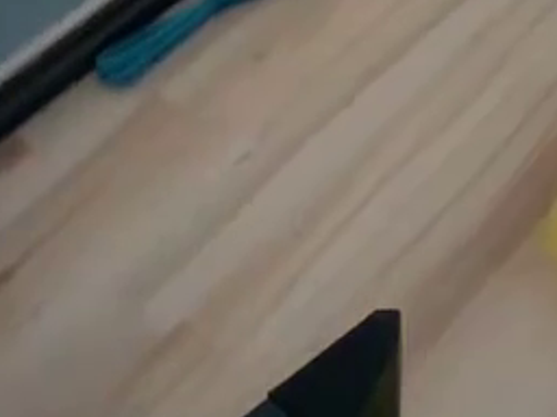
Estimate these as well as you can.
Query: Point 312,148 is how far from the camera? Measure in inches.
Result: ~18.0 inches.
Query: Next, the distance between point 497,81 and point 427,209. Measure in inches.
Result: ~4.3 inches.
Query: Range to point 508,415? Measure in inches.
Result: ~15.7 inches.
